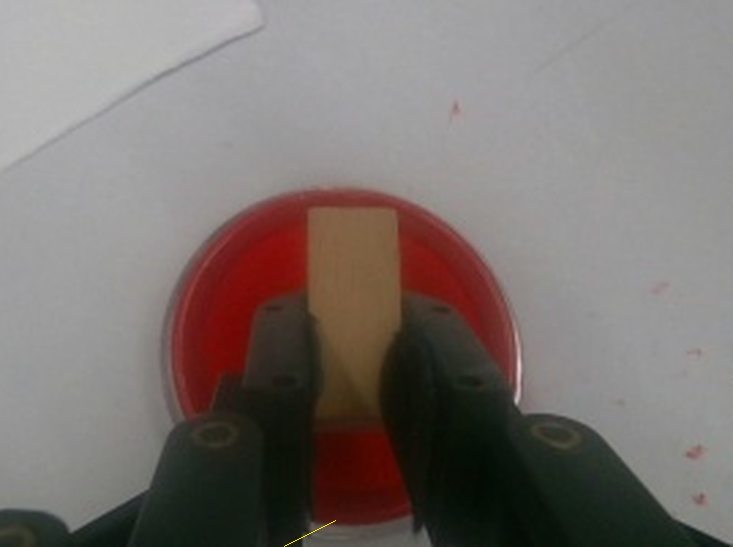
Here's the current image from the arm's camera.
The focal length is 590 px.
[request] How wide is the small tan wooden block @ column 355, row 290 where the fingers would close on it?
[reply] 1.4 cm
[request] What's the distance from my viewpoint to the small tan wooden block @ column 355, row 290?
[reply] 9.6 cm
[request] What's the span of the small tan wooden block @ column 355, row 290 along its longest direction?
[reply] 3.5 cm
